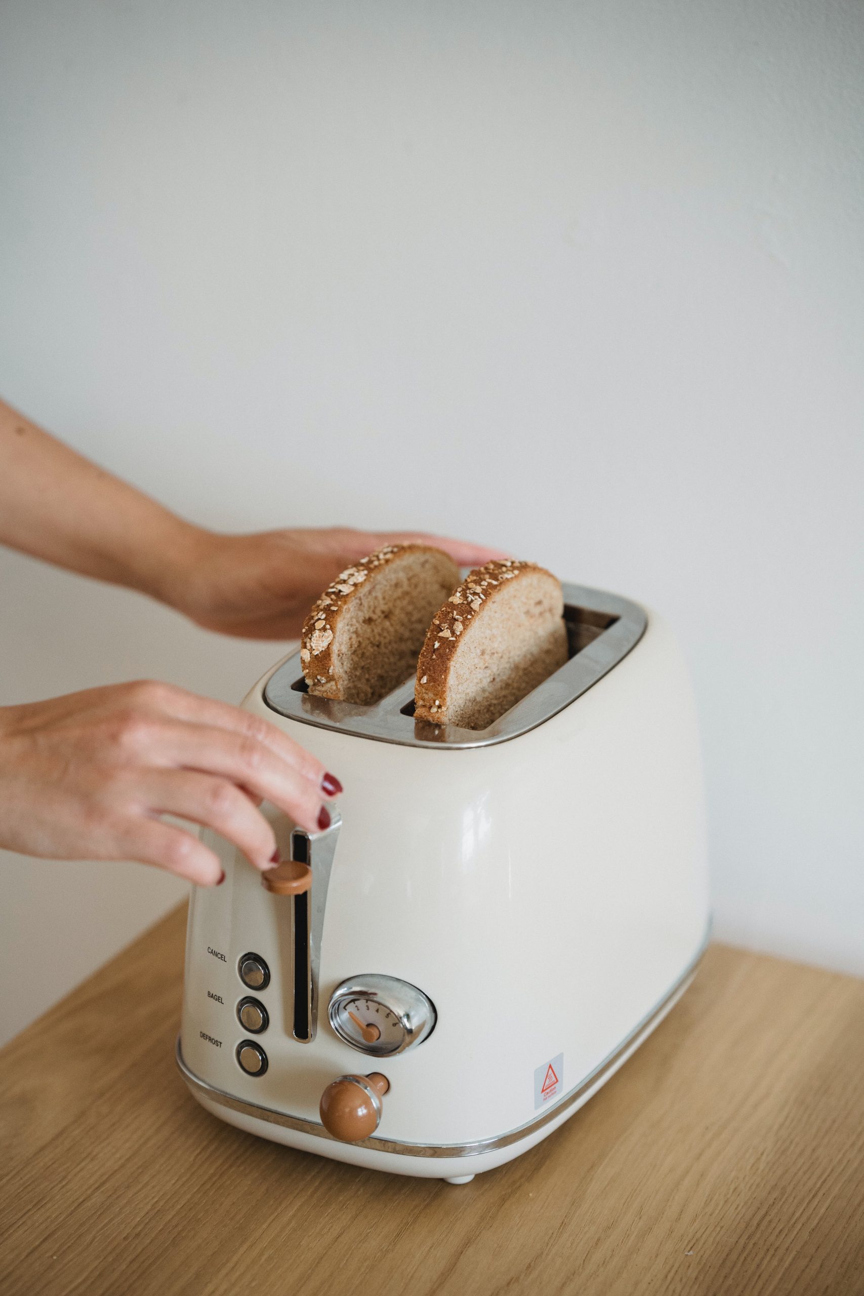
The photo places the slice of bread at (491, 644) at a depth of 72.1 cm.
The estimated depth of the browning control dial at (381, 1014) from the camera is 67.0 cm.
Depth-wise, point (638, 954) exceeds point (418, 849) by 10.2 cm.
The range from the camera to the chrome top plate is 70.5 cm.
Of point (779, 358) and the toaster at (461, 911), the one in front from the camera's view is the toaster at (461, 911).
Along the camera's viewing axis, point (720, 1071) is 80.5 cm out.
